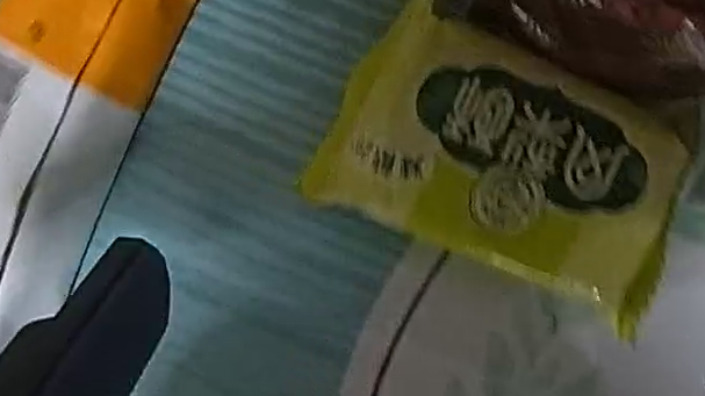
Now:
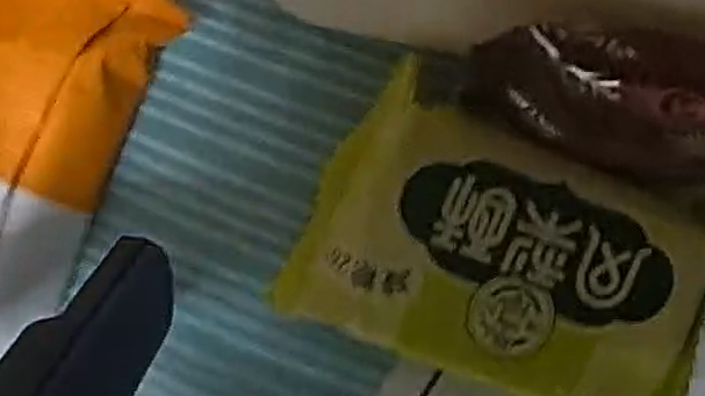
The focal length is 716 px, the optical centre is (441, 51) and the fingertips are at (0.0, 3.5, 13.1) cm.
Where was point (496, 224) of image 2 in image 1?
[498, 120]
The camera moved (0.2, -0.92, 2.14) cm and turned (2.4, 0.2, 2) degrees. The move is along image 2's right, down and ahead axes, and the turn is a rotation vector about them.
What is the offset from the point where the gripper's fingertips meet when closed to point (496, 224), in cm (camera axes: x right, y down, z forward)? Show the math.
Match in image 1: (498, 120)
Lens distortion: small
Without the rotation = (498, 120) rotated by (-2.4, -0.2, -2) degrees = (499, 148)
Parallax in y = 148 - 224 = -76 px
Pixels from centre = 148 - 51 = 97 px
Depth = (focal length * move down - pixels from centre * move ahead) / parallax = (716 * (-0.92) - 97 * 2.14) / (-76) = (-658.72 - 207.58) / (-76) = -866.3 / (-76) = 11.4 cm
Right of the camera = (x - centre x) * depth / focal length = (496 - 441) * 11.4 / 716 = 0.9 cm
Down from the camera = (y - centre y) * depth / focal length = (224 - 51) * 11.4 / 716 = 2.8 cm
Offset = (right, down, depth) - fingertips = (0.9, 2.8, 11.4) - (0.0, 3.5, 13.1) = (0.9, -0.7, -1.7) cm
Would the fingertips close on that exact spot? maybe
